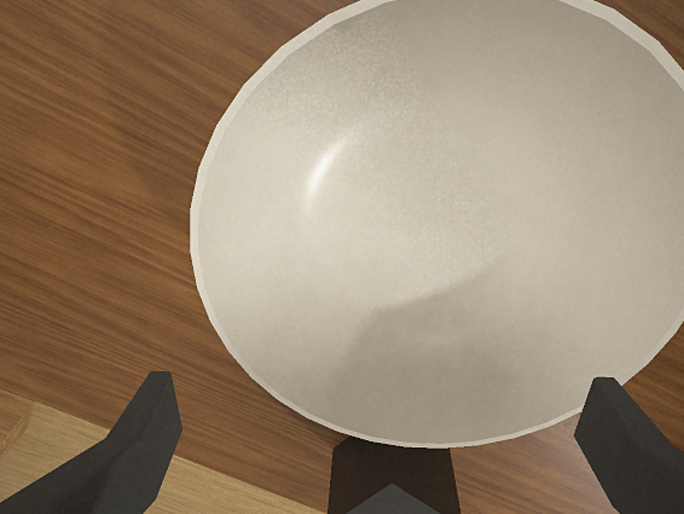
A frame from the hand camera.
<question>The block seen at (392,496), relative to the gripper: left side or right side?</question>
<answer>Right.</answer>
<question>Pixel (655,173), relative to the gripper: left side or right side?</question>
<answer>Right.</answer>
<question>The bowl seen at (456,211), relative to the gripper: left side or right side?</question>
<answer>Right.</answer>
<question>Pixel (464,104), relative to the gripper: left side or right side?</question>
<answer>Right.</answer>
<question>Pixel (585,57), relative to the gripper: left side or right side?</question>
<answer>Right.</answer>
